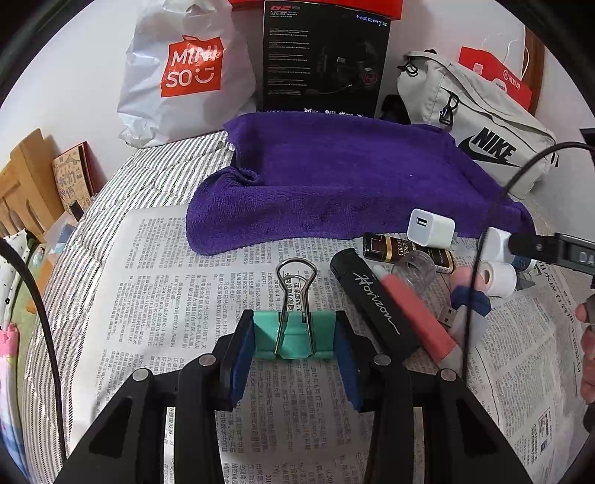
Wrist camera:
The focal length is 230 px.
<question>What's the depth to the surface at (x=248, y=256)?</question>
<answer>156 mm</answer>
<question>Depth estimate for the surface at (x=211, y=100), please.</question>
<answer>253 mm</answer>
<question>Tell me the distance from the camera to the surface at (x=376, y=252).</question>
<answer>153 mm</answer>
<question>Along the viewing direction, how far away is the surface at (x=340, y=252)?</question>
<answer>149 mm</answer>
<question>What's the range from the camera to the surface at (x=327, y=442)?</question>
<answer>83 mm</answer>
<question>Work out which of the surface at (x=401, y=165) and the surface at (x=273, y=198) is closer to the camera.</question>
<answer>the surface at (x=273, y=198)</answer>
